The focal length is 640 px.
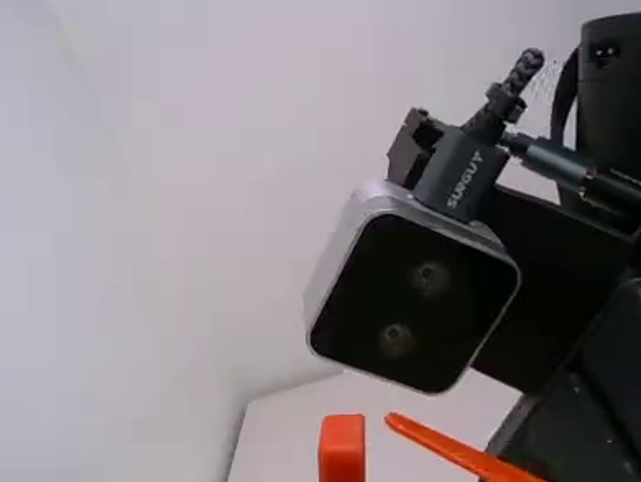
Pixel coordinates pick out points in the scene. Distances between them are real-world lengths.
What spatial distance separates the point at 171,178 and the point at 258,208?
13.2cm

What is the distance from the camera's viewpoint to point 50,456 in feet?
1.894

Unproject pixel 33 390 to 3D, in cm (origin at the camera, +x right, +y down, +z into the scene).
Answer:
(-26.3, 13.8, 59.2)

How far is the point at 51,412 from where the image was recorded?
0.603m

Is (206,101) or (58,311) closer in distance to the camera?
(58,311)

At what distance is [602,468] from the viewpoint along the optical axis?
116 mm

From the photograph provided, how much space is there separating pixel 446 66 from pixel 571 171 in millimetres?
746

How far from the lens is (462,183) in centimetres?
14.6

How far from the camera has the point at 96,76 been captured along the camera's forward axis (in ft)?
2.995

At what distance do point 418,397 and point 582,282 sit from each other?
2.526ft

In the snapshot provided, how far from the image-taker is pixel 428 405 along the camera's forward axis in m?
0.868

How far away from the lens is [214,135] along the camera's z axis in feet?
3.062

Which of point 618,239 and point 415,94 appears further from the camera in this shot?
point 415,94

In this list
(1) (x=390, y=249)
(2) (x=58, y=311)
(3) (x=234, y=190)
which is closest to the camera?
(1) (x=390, y=249)

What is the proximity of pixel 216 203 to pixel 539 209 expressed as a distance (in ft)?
2.744

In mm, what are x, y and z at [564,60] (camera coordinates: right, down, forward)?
(334, -247, 877)

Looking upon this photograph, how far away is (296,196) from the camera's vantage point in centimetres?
95.7

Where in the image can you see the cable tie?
[341,458]
